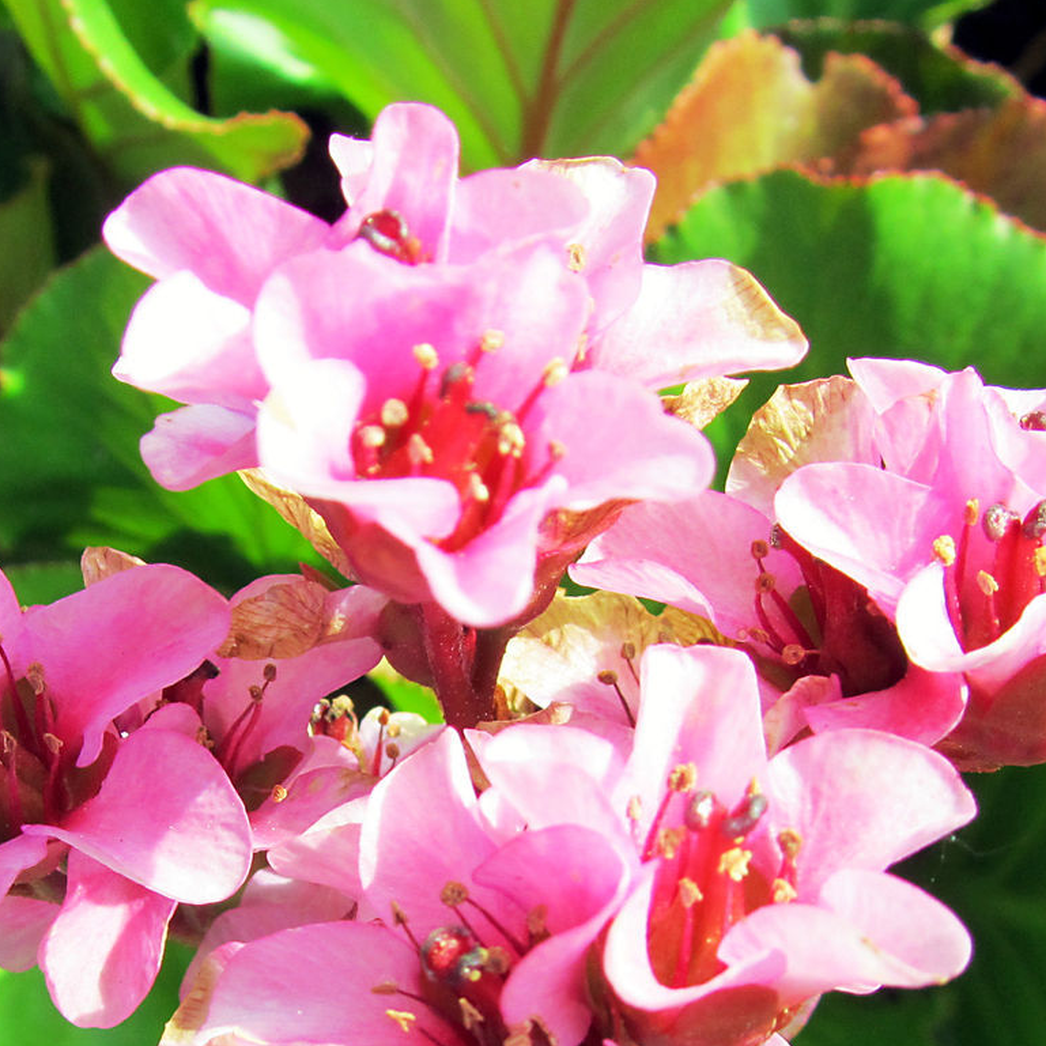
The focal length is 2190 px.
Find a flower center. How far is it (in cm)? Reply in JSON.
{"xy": [710, 875], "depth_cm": 10.8}
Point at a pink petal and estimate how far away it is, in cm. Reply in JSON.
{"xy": [327, 1000], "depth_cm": 10.6}
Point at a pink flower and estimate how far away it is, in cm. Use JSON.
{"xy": [433, 355], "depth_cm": 10.4}
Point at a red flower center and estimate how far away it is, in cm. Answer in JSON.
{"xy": [456, 438], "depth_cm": 10.6}
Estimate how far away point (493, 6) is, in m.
0.183
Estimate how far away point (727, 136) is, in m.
0.186
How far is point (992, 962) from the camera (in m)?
0.185
